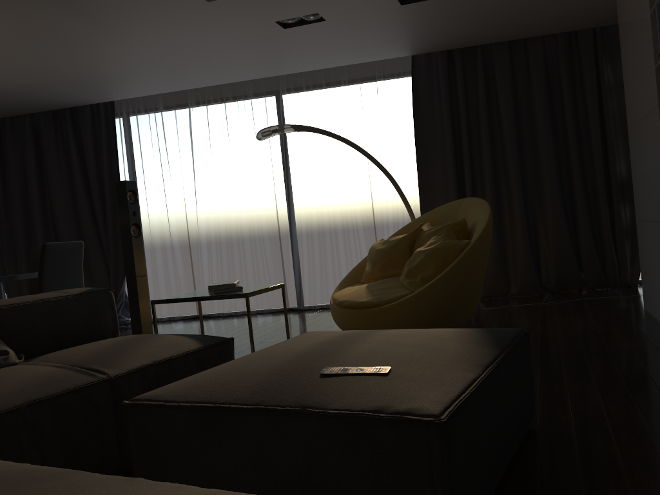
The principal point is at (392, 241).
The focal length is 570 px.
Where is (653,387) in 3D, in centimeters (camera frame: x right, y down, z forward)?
(117, 65, 255)

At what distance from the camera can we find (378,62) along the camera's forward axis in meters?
6.18

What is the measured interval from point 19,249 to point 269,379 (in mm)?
6297

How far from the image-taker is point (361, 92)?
6.18 meters

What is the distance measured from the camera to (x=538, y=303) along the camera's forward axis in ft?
17.3

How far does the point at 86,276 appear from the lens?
664 centimetres

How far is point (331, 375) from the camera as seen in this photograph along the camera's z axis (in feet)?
5.40

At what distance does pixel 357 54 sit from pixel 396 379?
14.4 feet

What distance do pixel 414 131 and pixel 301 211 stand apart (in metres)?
1.59

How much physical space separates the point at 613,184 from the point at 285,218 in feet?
11.4

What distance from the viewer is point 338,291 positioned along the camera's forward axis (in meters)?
4.48

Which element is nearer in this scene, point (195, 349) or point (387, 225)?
point (195, 349)

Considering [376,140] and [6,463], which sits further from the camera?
[376,140]

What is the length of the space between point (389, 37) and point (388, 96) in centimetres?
115

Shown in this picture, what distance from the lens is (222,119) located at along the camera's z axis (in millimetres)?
6460

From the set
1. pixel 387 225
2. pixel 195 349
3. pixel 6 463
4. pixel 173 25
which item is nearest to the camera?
pixel 6 463

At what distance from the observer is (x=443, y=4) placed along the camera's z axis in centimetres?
435

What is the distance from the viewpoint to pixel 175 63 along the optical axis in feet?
16.8

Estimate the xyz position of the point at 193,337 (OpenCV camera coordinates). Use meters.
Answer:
(-0.93, 0.45, 2.66)

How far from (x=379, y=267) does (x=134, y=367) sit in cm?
224

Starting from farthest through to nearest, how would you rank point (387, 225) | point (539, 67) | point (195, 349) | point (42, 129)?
point (42, 129), point (387, 225), point (539, 67), point (195, 349)

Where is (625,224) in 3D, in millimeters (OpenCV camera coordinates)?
(2253, -167, 5478)

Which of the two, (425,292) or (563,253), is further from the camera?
(563,253)
